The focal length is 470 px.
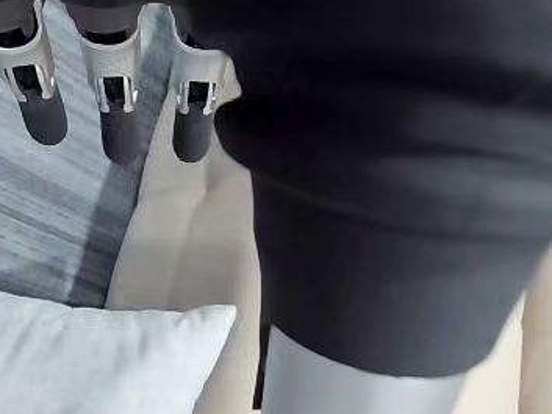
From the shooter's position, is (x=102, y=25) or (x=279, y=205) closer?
(x=279, y=205)

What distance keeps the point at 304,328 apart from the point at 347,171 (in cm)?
2.7

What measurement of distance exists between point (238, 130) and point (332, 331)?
32mm

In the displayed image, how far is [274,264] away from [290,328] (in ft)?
0.035

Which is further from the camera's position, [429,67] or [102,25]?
[102,25]

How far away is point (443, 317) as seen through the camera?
66 mm

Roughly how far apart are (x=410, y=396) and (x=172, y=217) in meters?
0.627

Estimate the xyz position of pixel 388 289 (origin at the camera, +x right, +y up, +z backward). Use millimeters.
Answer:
(14, -11, -64)

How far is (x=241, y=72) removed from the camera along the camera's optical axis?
6.5cm

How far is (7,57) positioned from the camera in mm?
124

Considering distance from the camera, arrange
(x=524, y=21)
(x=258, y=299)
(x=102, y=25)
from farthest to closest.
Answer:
(x=258, y=299) → (x=102, y=25) → (x=524, y=21)

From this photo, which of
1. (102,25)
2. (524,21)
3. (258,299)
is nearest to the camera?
(524,21)

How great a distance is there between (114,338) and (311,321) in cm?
35.9

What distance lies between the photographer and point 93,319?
0.403 m

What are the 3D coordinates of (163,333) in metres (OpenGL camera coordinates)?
(-0.095, -0.107, -0.387)

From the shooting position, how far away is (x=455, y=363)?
0.229ft

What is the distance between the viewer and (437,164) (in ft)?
0.186

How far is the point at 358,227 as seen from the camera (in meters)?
0.062

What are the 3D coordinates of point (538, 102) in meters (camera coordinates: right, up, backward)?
(0.027, 0.011, -0.054)

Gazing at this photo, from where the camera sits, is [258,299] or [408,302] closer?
[408,302]

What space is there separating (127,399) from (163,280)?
0.277 meters

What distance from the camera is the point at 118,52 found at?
139mm

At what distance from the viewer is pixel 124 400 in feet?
1.169
